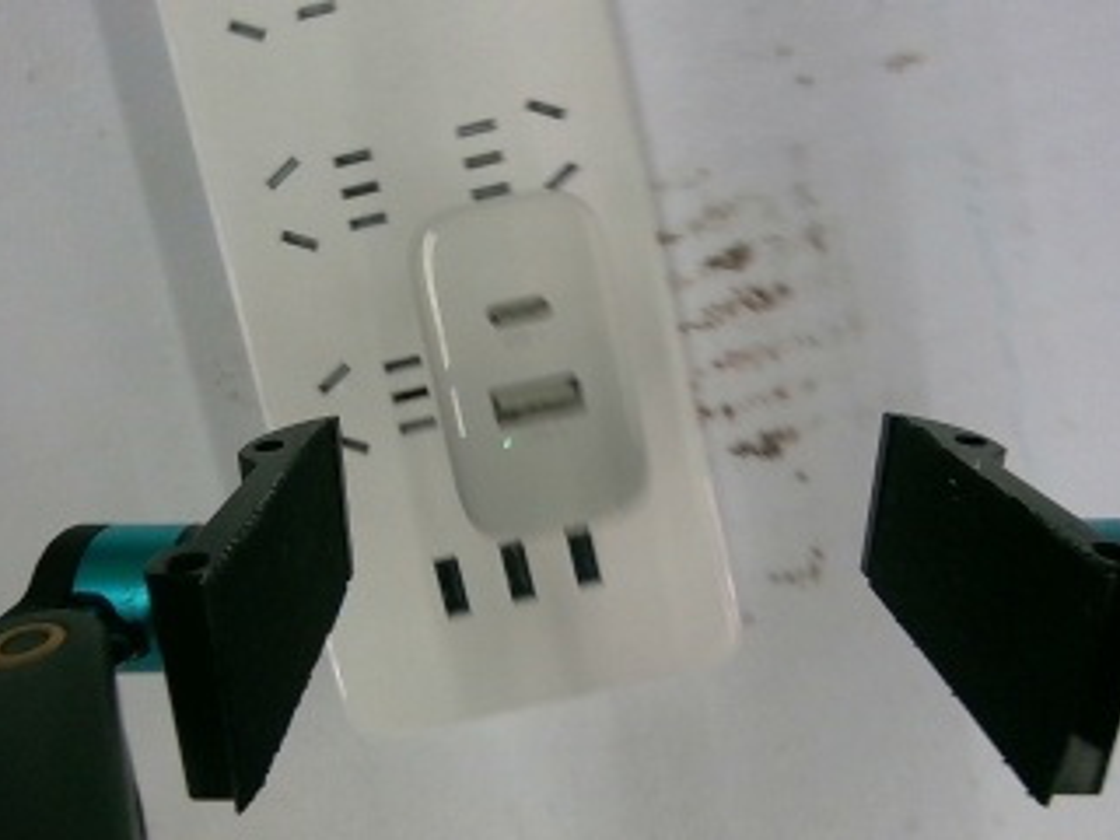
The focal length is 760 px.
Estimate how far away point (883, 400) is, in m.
0.183
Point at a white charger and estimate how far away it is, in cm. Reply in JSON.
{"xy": [530, 365], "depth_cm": 15.4}
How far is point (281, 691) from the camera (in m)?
0.078
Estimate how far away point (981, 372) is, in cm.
18.3
